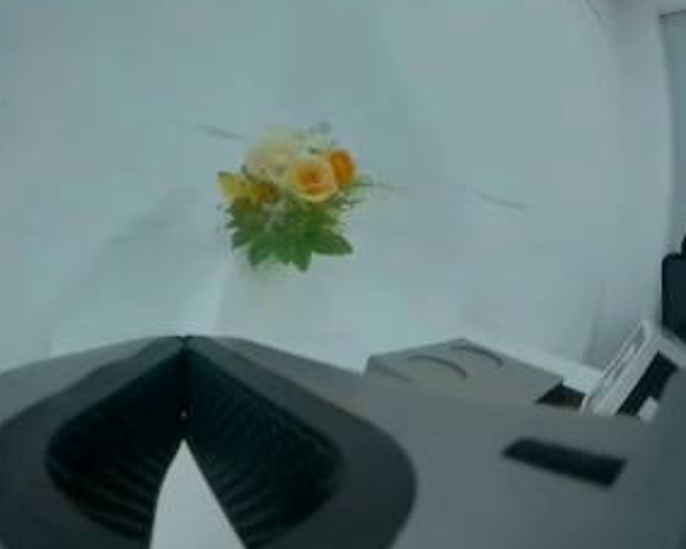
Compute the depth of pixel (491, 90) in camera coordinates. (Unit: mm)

That's 844 millimeters.

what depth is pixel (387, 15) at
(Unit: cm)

Close to 58.1 centimeters.

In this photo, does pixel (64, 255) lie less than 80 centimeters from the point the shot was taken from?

yes

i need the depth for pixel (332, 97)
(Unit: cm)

About 54.0 centimeters.

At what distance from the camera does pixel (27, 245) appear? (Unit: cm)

Close to 31.0 centimeters.

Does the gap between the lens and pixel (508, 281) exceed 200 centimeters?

no

